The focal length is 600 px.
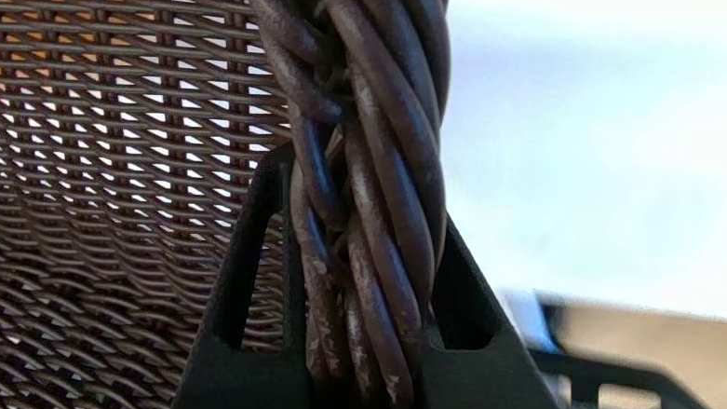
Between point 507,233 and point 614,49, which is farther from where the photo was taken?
point 507,233

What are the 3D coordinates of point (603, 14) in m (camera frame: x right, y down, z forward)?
(0.125, -0.101, 0.336)

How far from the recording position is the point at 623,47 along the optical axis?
13.29 inches

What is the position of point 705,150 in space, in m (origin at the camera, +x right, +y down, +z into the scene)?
(0.177, -0.029, 0.342)

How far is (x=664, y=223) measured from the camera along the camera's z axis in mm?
360

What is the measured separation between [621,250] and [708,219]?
0.149 feet

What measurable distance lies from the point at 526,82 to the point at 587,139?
4.7 centimetres

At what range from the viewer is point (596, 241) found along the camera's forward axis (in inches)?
14.75

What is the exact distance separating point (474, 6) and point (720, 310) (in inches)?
8.59

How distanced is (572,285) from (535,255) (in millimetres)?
27

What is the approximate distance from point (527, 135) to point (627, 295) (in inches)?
4.37

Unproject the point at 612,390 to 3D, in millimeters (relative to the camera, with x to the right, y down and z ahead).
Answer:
(147, 112, 390)

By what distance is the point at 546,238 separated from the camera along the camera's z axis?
384 millimetres

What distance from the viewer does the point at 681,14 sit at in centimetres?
32.5

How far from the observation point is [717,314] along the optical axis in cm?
36.7

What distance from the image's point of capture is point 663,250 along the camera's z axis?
36.4 cm

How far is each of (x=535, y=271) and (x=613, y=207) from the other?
60 millimetres

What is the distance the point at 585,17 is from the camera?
338mm

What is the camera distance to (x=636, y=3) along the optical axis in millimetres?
329
